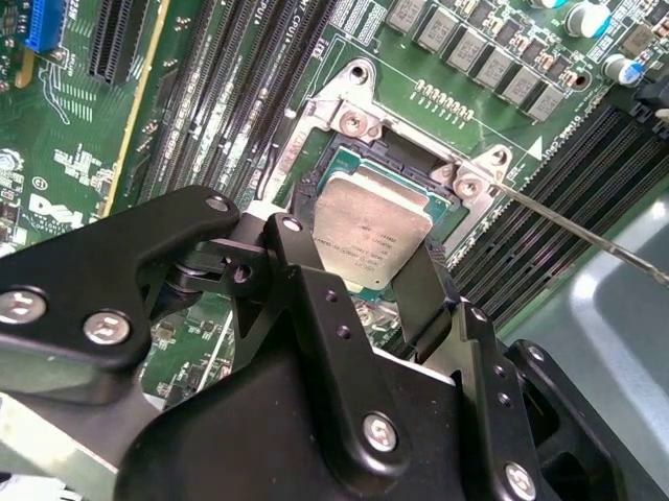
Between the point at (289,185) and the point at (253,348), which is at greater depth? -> point at (289,185)
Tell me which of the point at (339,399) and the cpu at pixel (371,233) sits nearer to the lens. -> point at (339,399)
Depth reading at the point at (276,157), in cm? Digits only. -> 14.2
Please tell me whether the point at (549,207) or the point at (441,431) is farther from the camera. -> point at (549,207)
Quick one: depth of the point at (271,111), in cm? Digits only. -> 13.3
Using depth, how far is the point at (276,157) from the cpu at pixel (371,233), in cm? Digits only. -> 4.3
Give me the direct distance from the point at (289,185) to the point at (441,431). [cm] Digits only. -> 9.7
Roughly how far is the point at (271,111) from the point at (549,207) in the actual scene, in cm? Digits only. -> 10.5
